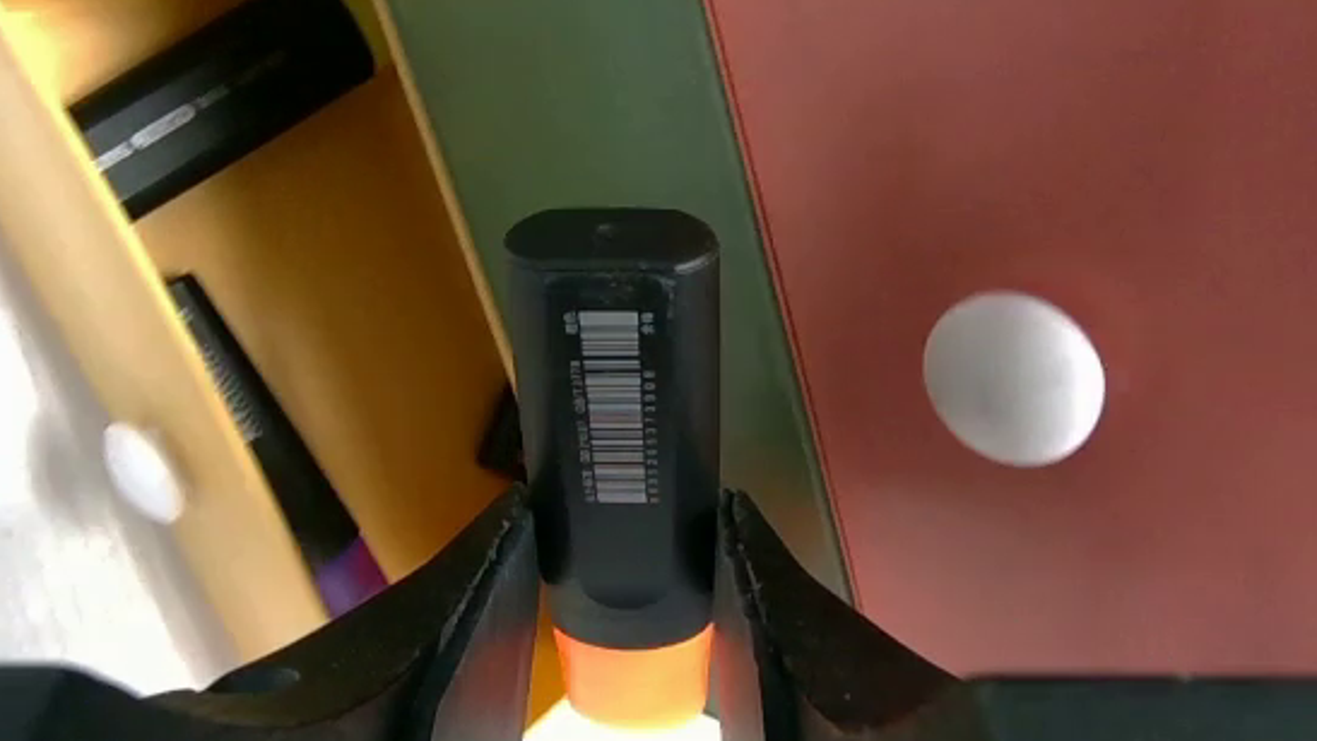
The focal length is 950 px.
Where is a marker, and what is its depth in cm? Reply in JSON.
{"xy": [615, 285], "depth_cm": 10.4}
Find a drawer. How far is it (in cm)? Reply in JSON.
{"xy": [321, 241], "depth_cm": 23.7}
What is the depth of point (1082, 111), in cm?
9.5
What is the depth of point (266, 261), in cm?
22.8
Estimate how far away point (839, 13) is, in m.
0.108
